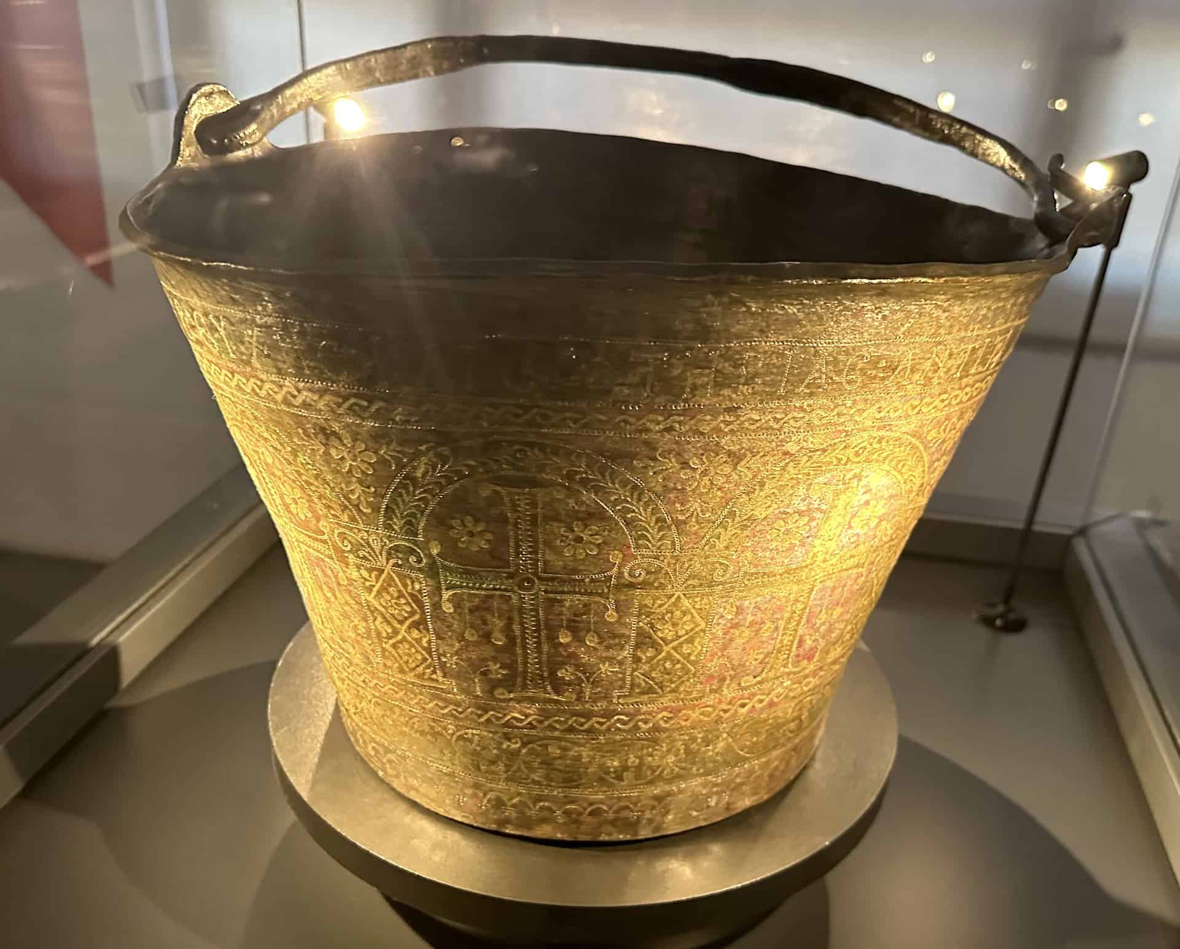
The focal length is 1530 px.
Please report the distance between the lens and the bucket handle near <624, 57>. 51 cm.
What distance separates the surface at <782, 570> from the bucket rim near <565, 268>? 11 cm.
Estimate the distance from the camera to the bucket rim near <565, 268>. 34 cm.
